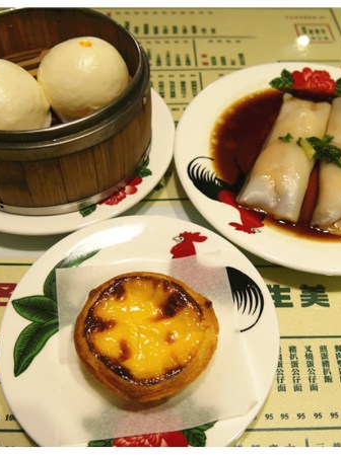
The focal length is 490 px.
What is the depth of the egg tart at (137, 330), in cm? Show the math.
Edges: (73, 335), (219, 335)
True span ~ 8.6 cm
Span in the image = 219 - 73 = 146 px
Depth = focal length * true span / span in the image = 490 * 8.6 / 146 = 28.9 cm
